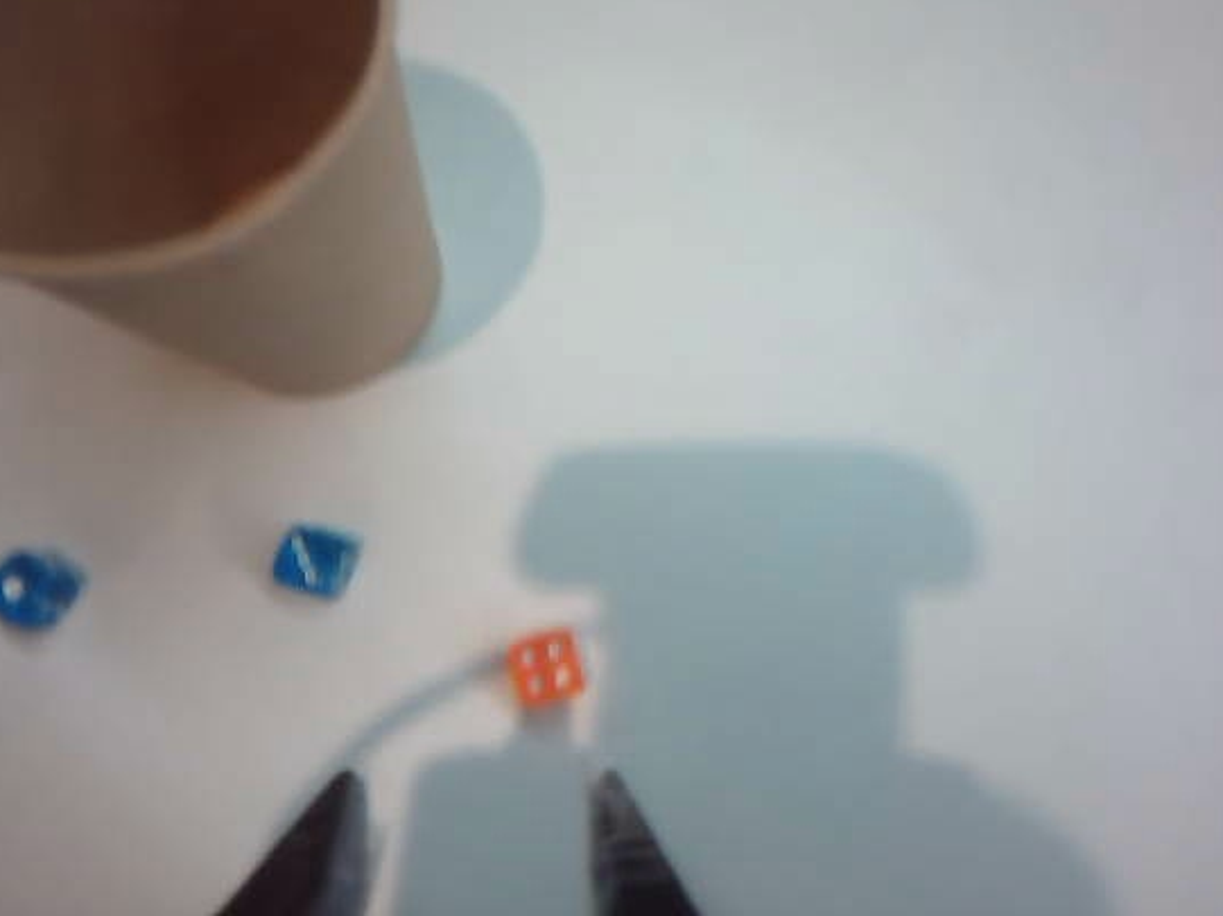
How far should the jaws open to grab the different color @ column 548, row 672?
13 mm
Depth estimate for the tan paper cup @ column 157, row 125, please.
196 mm
Using depth, how far is the different color @ column 548, row 672 from the tan paper cup @ column 157, row 125?
126 mm
